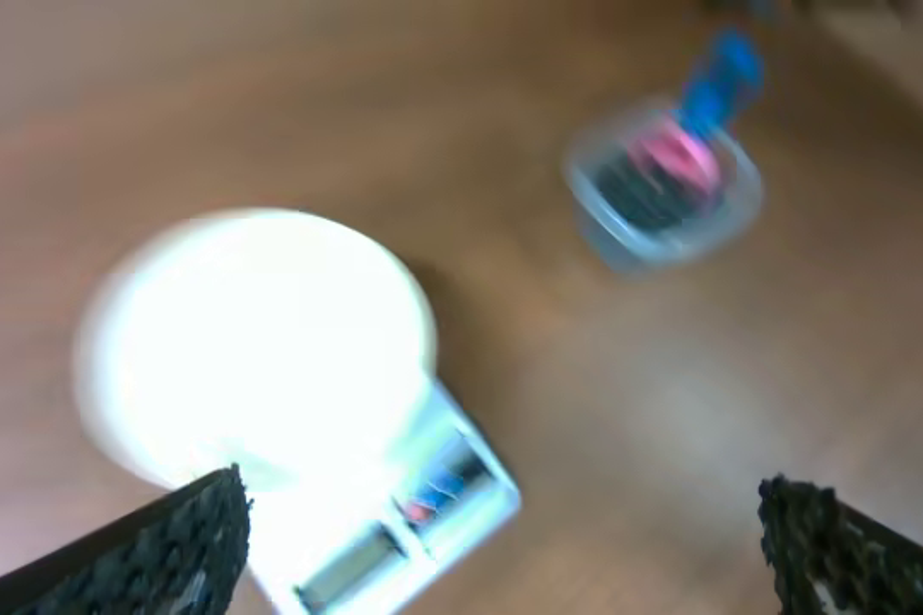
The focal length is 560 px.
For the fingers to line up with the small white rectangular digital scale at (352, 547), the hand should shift 10.1 cm to the left.
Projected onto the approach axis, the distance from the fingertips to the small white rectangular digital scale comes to 16.8 cm.
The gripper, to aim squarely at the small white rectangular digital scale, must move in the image down.
